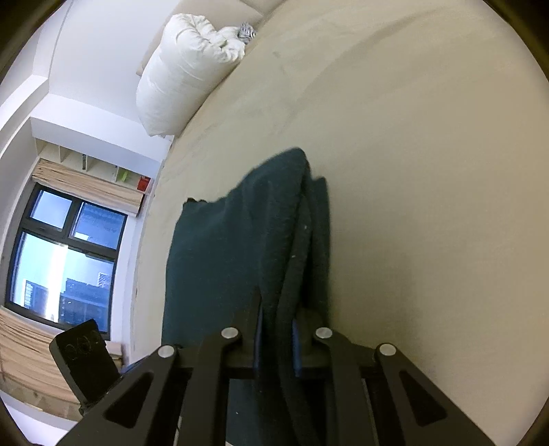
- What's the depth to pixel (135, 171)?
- Around 1689mm.
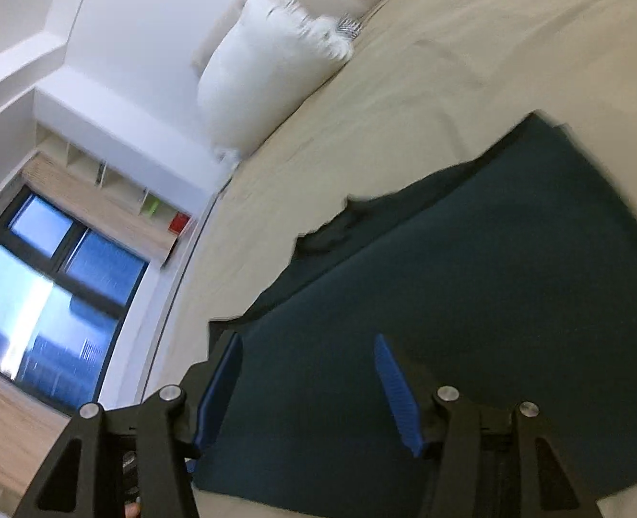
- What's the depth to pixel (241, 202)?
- Around 892mm.
